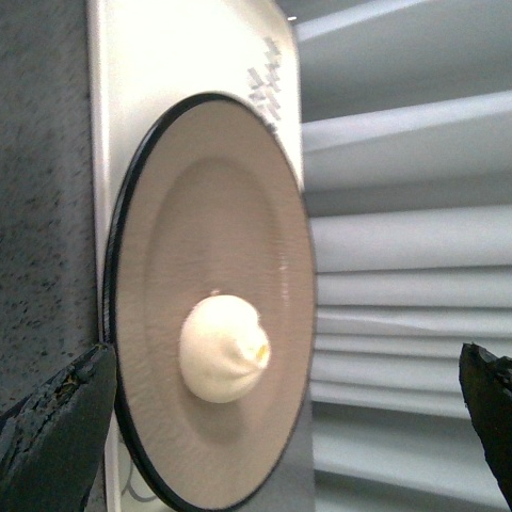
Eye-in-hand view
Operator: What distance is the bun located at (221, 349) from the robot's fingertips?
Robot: About 11.7 cm straight-line.
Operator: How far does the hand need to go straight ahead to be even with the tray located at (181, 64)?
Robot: About 23.7 cm along the axis.
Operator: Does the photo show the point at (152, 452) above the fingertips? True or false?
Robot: False.
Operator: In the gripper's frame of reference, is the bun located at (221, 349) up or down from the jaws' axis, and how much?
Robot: The up/down move of the end effector in its own frame that lines it up with the bun located at (221, 349) is 7.5 cm down.
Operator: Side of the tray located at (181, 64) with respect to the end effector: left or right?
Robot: It's left for the tray located at (181, 64).
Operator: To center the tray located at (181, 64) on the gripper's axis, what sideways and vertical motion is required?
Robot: The sideways and vertical offset from the gripper's axis to the tray located at (181, 64) is 5.2 cm left and 4.2 cm up.
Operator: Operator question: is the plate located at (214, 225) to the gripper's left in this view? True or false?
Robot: True
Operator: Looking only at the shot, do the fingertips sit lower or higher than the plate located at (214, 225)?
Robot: The fingertips are lower in the shot.
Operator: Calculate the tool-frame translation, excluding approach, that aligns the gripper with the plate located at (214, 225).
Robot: Move the gripper 2.7 cm left and 4.2 cm down.
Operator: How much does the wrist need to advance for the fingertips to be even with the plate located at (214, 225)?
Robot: The plate located at (214, 225) is 16.1 cm ahead.
